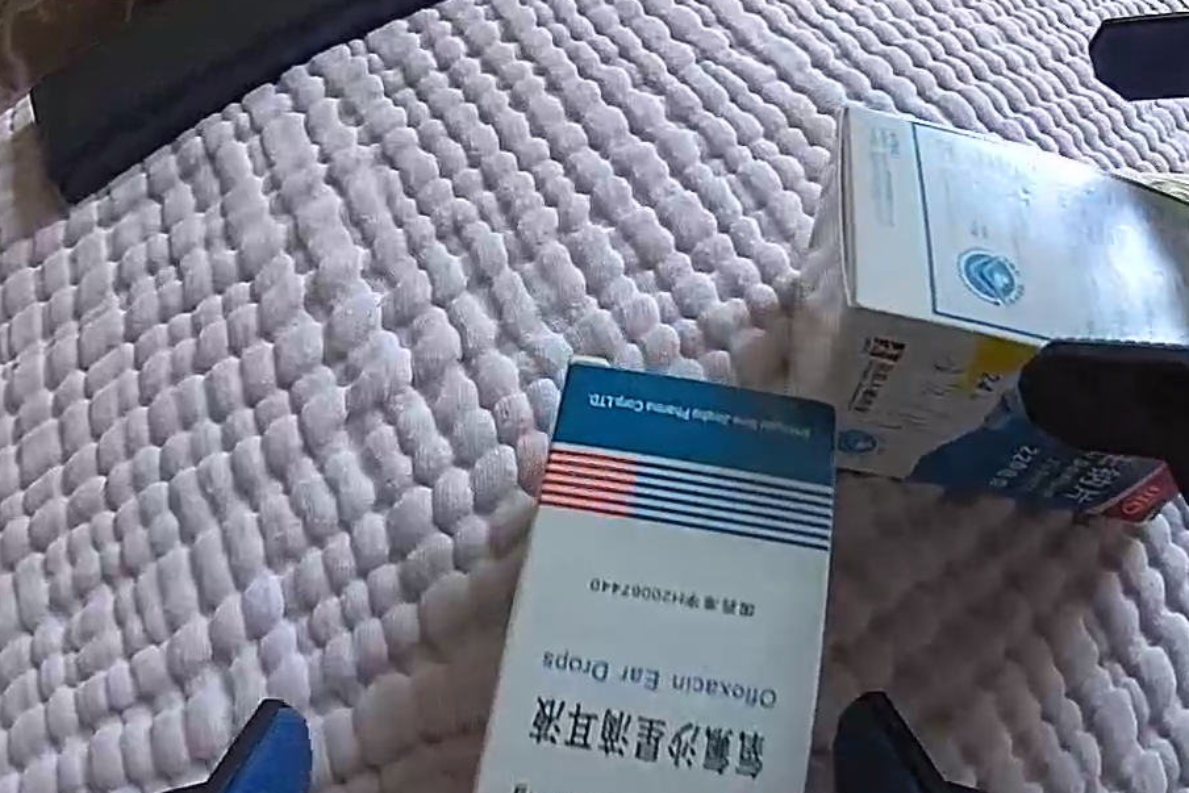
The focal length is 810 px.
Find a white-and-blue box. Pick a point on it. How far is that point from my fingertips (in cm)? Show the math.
Where the fingertips would meet: pixel (563, 725), depth ≈ 13.1 cm
White-and-blue box: pixel (650, 726), depth ≈ 9.7 cm
Ahead = object depth - fingertip depth = 9.7 - 13.1 = -3.4 cm
Right of the fingertips ≈ 1.1 cm
Down from the fingertips ≈ -0.9 cm
Straight-line distance = sqrt(ahead^2 + right^2 + down^2) = sqrt((-3.4)^2 + 1.1^2 + (-0.9)^2) = 3.7 cm
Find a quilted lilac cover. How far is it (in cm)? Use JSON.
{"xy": [44, 483], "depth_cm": 15.1}
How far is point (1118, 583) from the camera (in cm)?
12.9
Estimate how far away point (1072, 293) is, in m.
0.100
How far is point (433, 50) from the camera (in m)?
0.197
